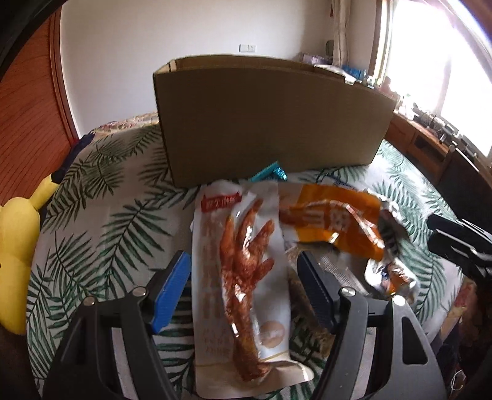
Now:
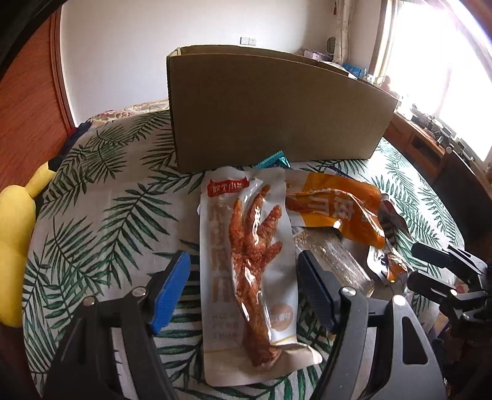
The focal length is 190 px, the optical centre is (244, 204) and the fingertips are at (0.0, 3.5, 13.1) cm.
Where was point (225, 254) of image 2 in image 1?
[217, 271]
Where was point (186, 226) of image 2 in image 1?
[179, 242]
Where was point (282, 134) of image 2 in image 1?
[278, 144]
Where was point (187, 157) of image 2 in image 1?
[179, 172]
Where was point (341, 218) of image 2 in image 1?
[337, 230]
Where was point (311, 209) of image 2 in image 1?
[306, 222]
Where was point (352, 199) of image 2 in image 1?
[348, 211]
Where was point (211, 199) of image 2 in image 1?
[204, 215]
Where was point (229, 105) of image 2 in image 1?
[219, 119]
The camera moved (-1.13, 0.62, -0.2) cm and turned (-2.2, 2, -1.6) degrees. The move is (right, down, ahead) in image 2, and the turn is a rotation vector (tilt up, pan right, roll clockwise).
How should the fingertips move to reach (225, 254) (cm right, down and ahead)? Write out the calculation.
Match in image 1: (217, 271)
Lens distortion: too large to triangulate
Depth ~ 12.0 cm
Right of the camera ~ -1.3 cm
Down from the camera ~ 3.3 cm
Offset = (right, down, depth) - fingertips = (-1.3, 3.3, 12.0) - (0.0, 3.5, 13.1) = (-1.3, -0.2, -1.1) cm
Is that point where the fingertips would close? yes
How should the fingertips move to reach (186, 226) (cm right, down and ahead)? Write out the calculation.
Match in image 1: (179, 242)
Lens distortion: small
Corrected for the turn = (179, 242) rotated by (2.2, -2, 1.6) degrees = (171, 233)
Disparity in x = 171 - 186 = -15 px
Pixels from centre = 171 - 244 = -73 px
Depth = (focal length * move right - pixels from centre * move ahead) / disparity = (190 * (-1.13) - (-73) * (-0.2)) / (-15) = (-214.7 - 14.6) / (-15) = -229.3 / (-15) = 15.3 cm
Right of the camera ~ -4.9 cm
Down from the camera ~ 1.8 cm
Offset = (right, down, depth) - fingertips = (-4.9, 1.8, 15.3) - (0.0, 3.5, 13.1) = (-4.9, -1.7, 2.2) cm
Is that point where the fingertips would close? no
